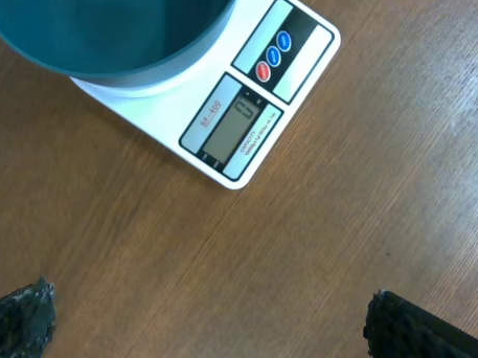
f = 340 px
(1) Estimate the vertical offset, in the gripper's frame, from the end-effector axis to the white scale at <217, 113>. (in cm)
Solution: up: 0.7 centimetres
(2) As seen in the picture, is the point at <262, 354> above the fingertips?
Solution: no
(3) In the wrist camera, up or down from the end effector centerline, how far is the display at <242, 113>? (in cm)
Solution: up: 0.7 centimetres
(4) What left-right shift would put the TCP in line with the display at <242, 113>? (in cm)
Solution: right: 2.0 centimetres
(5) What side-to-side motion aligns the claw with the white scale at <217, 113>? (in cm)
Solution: right: 0.1 centimetres
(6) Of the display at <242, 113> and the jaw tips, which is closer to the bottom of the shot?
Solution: the jaw tips
